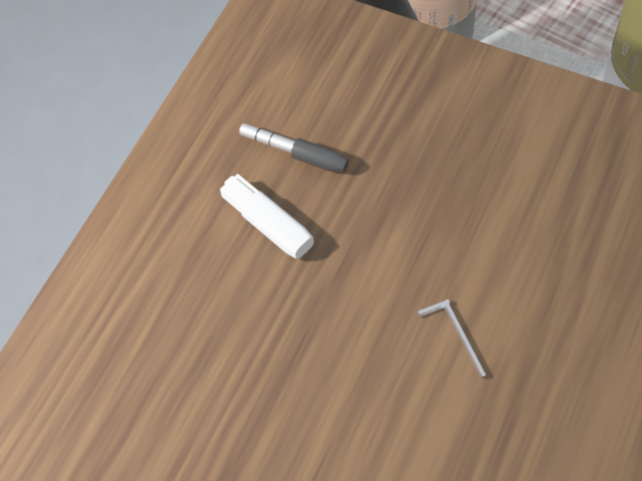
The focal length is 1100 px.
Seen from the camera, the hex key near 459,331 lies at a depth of 49 cm.
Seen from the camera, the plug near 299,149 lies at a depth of 53 cm.
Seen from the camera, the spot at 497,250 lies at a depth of 51 cm.
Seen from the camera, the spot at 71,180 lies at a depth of 181 cm.
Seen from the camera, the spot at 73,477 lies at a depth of 47 cm.
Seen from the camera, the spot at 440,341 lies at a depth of 49 cm.
